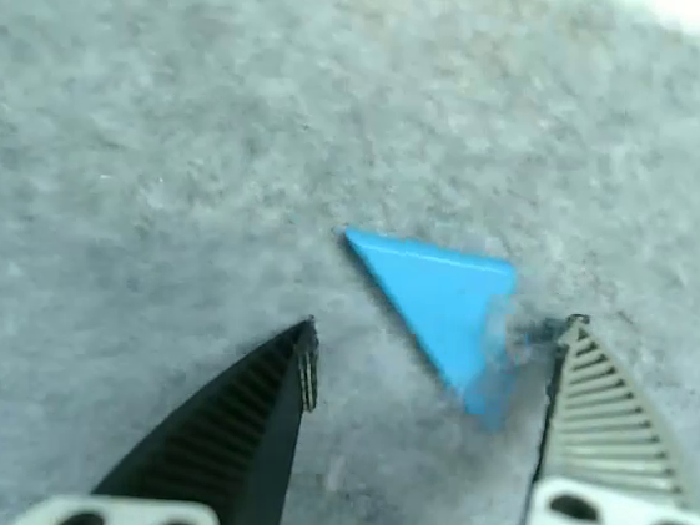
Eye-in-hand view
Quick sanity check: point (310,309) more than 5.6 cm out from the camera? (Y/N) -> Y
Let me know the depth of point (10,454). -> roughly 12 cm
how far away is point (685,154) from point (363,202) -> roughly 6 cm
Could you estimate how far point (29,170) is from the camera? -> roughly 10 cm
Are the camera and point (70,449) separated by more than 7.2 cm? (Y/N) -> Y
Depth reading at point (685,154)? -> roughly 11 cm
